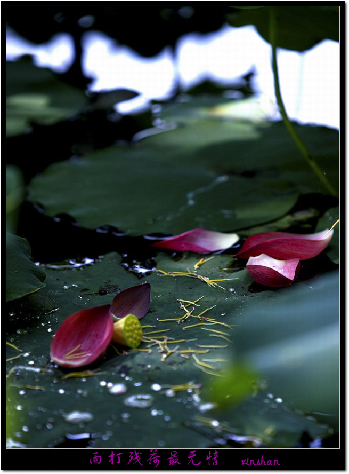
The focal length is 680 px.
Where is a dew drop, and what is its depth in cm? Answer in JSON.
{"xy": [78, 417], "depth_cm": 49.9}
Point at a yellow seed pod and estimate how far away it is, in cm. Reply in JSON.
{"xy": [128, 331], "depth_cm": 55.4}
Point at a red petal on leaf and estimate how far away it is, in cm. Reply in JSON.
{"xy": [285, 245], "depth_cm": 66.2}
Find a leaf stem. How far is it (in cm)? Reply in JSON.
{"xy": [283, 110], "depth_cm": 82.8}
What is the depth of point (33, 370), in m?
0.538
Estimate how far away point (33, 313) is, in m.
0.606
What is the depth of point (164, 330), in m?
0.580
